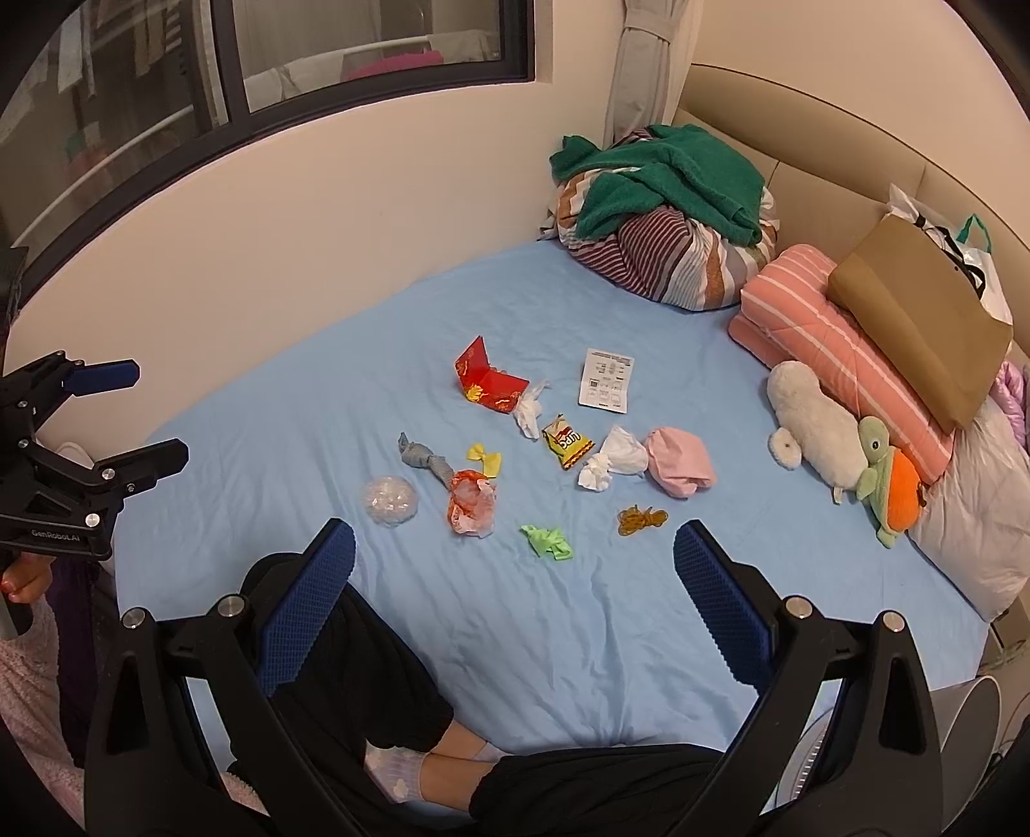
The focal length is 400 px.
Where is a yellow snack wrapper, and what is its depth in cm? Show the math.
Location: (566, 443)
Edge pixels: (549, 425), (581, 458)
Size in pixels = sqrt((581 - 549)^2 + (458 - 425)^2) = 46 px
Real size: about 7.5 cm
Distance = focal length * real size / size in pixels = 400 * 7.5 / 46 = 65.2 cm
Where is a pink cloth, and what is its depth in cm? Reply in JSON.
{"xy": [677, 457], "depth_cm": 55.6}
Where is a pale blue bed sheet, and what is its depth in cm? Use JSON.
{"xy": [588, 649], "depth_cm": 44.8}
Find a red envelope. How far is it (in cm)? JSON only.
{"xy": [488, 387], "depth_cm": 73.0}
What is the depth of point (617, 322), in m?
0.85
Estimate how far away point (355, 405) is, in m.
0.72
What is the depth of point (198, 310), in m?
0.64
